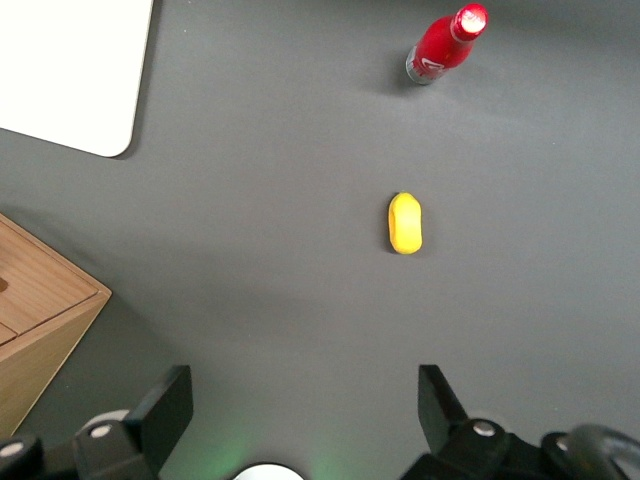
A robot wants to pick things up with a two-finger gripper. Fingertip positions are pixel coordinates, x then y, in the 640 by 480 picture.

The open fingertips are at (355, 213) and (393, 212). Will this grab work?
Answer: No

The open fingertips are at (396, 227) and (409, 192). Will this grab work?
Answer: No

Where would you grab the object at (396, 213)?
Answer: [[381, 222], [423, 220]]

